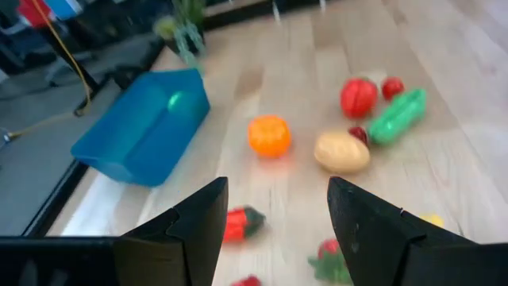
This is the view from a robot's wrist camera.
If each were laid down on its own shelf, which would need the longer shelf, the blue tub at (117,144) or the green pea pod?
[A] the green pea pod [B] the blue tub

[B]

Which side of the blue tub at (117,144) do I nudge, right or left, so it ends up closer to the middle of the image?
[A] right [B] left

[B]

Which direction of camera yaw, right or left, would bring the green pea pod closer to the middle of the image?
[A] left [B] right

[B]

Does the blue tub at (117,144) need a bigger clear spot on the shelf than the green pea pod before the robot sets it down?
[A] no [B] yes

[B]

